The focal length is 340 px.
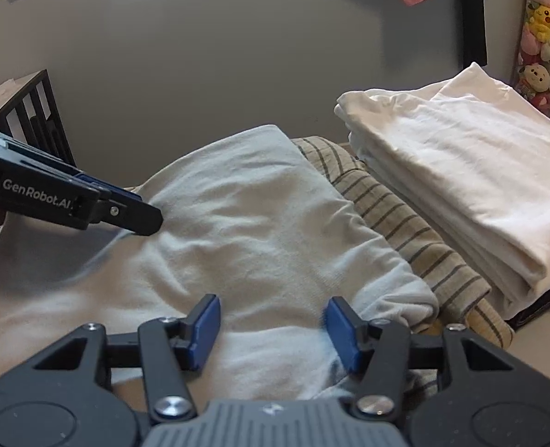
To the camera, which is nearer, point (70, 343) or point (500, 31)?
point (70, 343)

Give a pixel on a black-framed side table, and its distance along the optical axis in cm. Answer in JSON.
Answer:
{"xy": [34, 116], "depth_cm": 75.4}

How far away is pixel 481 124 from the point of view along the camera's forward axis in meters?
0.276

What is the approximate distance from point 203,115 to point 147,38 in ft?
1.118

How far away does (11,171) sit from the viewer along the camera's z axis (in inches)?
4.41

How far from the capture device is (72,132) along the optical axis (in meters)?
1.011

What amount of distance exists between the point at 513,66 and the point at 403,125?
68.52 inches

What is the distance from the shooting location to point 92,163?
43.90 inches

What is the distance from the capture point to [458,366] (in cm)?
6.4

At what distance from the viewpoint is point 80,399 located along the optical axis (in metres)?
0.053

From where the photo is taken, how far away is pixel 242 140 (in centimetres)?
21.4

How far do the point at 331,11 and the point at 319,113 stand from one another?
1.326ft

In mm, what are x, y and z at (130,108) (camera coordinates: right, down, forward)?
(-483, -386, 1042)

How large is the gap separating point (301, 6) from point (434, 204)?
103.4 cm

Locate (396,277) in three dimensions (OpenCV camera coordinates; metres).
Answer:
(0.046, 0.020, 0.125)

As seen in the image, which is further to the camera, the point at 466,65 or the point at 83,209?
the point at 466,65

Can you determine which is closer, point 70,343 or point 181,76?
point 70,343

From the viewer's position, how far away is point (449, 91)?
35.6 cm
